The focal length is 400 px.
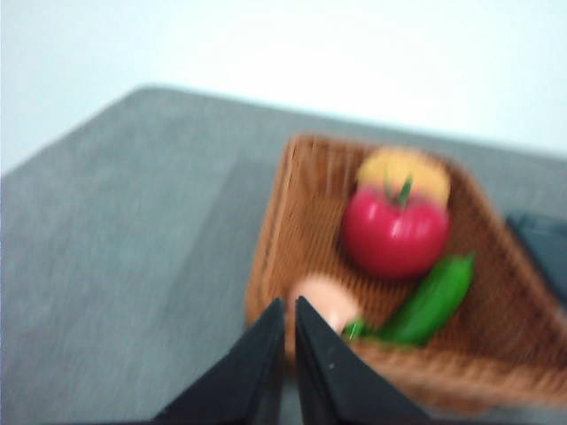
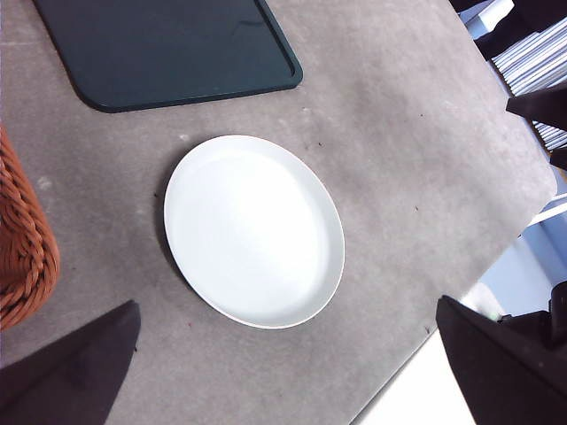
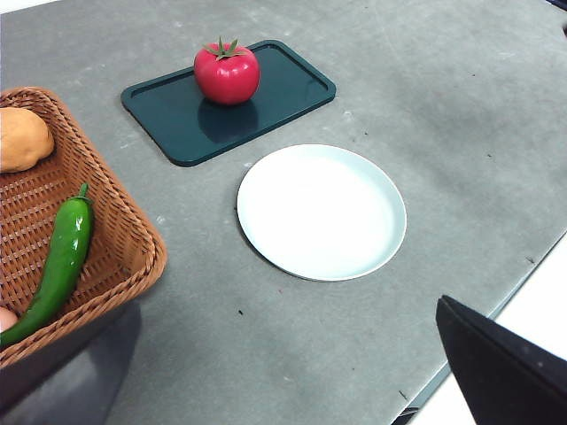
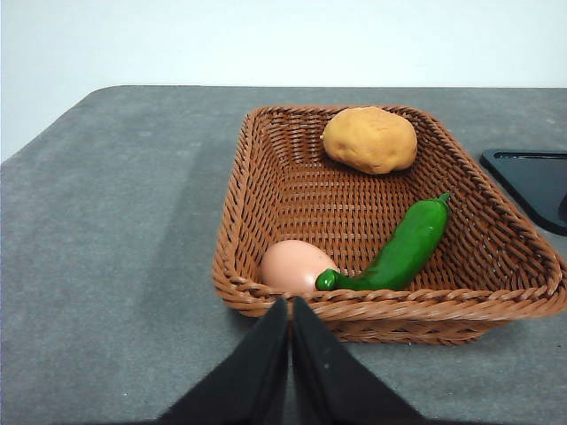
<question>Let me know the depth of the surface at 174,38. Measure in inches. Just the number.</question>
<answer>25.9</answer>
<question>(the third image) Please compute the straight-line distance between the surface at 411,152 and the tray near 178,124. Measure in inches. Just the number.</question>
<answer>12.0</answer>
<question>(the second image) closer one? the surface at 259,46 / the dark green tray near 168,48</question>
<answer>dark green tray near 168,48</answer>
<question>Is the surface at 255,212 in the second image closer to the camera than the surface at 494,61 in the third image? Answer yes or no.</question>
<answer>Yes.</answer>
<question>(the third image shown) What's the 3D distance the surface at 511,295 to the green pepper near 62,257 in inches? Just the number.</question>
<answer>17.1</answer>
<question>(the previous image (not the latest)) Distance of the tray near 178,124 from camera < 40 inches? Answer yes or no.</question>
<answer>Yes.</answer>
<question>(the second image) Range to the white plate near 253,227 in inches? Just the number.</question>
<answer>14.9</answer>
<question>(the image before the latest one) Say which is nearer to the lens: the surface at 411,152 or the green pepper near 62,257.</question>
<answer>green pepper near 62,257</answer>
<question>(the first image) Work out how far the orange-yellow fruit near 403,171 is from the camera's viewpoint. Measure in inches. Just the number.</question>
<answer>15.8</answer>
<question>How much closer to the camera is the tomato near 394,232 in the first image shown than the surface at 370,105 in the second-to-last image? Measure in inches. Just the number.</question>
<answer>10.3</answer>
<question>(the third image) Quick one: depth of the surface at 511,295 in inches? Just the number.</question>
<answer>16.5</answer>
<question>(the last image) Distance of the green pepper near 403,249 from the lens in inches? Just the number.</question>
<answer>10.7</answer>
